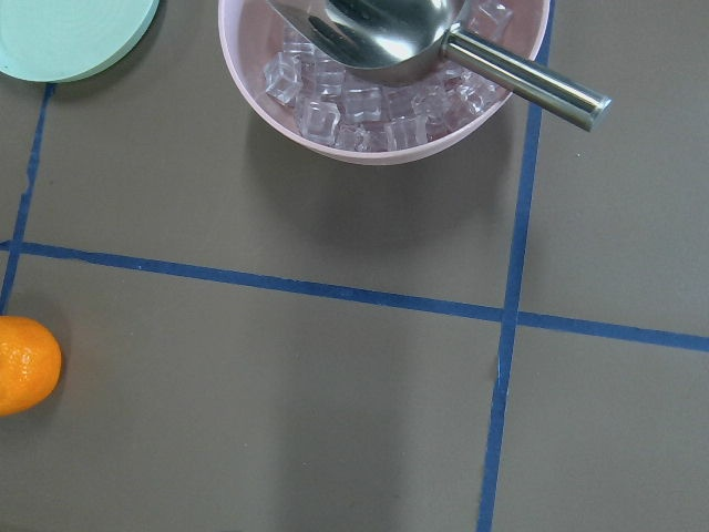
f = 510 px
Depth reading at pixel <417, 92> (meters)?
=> 0.340
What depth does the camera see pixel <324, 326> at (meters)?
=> 0.389
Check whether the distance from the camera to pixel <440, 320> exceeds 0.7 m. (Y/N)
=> N
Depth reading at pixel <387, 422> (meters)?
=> 0.376
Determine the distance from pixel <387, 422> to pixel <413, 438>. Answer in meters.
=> 0.022
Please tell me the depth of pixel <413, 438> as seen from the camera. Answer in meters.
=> 0.372
